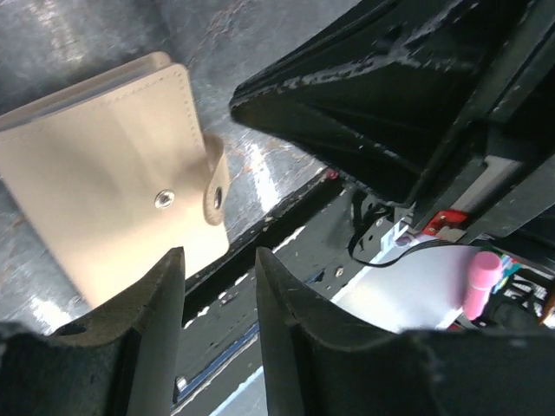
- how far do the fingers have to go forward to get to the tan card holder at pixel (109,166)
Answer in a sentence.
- The gripper's remaining advance to be level with the tan card holder is 2.4 centimetres.
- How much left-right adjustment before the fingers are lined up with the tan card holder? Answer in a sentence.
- For the fingers to line up with the tan card holder, the hand should shift 4.2 centimetres to the left.
